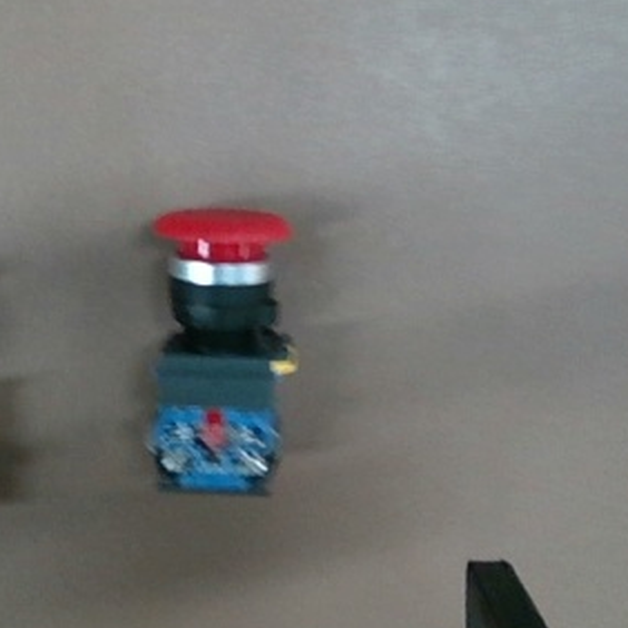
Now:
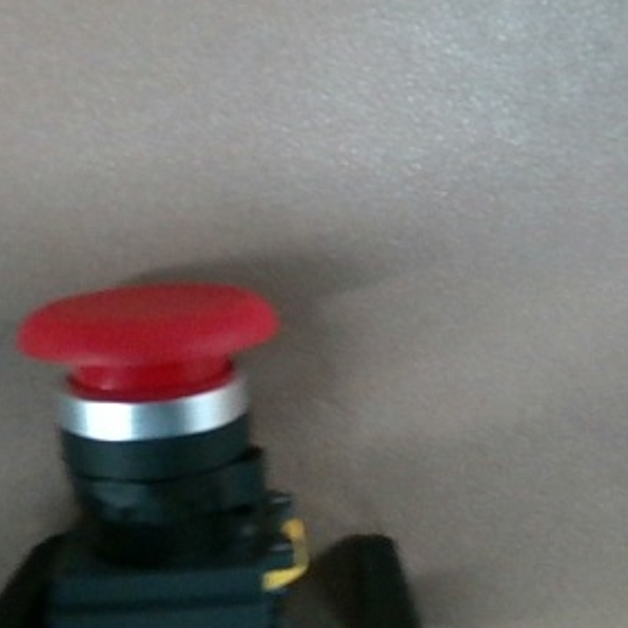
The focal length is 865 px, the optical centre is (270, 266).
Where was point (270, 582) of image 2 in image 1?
[275, 368]
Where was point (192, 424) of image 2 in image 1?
[241, 279]
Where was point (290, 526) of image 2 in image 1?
[289, 347]
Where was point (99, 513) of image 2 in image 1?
[188, 323]
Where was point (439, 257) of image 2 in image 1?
[389, 203]
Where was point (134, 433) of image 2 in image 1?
[210, 280]
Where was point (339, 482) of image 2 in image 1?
[323, 331]
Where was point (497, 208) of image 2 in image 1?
[424, 177]
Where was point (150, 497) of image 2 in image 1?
[216, 315]
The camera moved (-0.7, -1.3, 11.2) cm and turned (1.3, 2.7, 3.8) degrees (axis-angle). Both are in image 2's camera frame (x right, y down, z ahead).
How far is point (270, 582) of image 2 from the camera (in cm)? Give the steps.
Match in image 1: (275, 368)
Lens distortion: small
Without the rotation = (275, 368) rotated by (-1.3, -2.7, -3.8) degrees = (242, 389)
Shift in y = 389 − 582 = -193 px
Pixels from centre = 389 − 266 = 123 px
Depth = (focal length × move down − pixels from centre × move ahead) ÷ shift = (865 × (-1.3) − 123 × 11.2) ÷ (-193) = (-1124.5 − 1377.6) ÷ (-193) = -2502.1 ÷ (-193) = 13.0 cm
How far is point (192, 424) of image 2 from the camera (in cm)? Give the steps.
Match in image 1: (241, 279)
Lens distortion: small
Without the rotation = (241, 279) rotated by (-1.3, -2.7, -3.8) degrees = (202, 302)
Shift in y = 302 − 424 = -122 px
Pixels from centre = 302 − 266 = 36 px
Depth = (focal length × move down − pixels from centre × move ahead) ÷ shift = (865 × (-1.3) − 36 × 11.2) ÷ (-122) = (-1124.5 − 403.2) ÷ (-122) = -1527.7 ÷ (-122) = 12.5 cm
